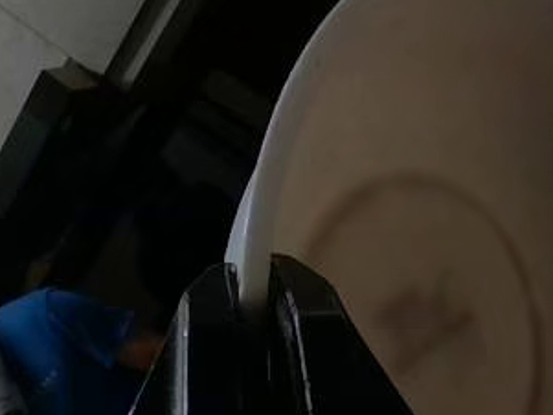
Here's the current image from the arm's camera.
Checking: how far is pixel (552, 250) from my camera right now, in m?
0.181
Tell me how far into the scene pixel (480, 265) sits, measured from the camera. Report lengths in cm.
17.2
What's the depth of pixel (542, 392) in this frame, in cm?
17.6
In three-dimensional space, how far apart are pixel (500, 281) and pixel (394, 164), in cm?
3.9
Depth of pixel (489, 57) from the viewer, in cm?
16.2
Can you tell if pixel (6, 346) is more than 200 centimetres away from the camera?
no
